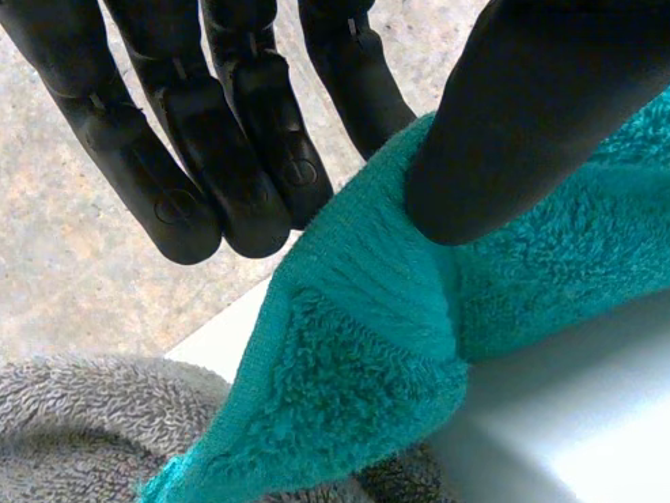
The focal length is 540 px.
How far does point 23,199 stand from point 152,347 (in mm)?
199

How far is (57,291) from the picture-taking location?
0.533 meters

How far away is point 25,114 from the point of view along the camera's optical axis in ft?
1.599

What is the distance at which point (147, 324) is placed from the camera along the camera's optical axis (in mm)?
570

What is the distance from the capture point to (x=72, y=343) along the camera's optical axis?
54.8 centimetres

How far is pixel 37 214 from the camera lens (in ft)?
1.678

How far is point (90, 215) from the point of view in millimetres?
527

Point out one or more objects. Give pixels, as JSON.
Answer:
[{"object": "grey fluffy towel", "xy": [16, 476]}]

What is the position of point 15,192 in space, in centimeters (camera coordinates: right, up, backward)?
(-30.7, 5.7, -50.0)

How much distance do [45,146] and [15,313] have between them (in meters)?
0.171

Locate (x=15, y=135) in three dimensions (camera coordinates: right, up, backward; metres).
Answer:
(-0.299, 0.109, -0.489)

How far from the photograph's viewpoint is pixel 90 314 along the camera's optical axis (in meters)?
0.547

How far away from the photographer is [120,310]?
55.7cm
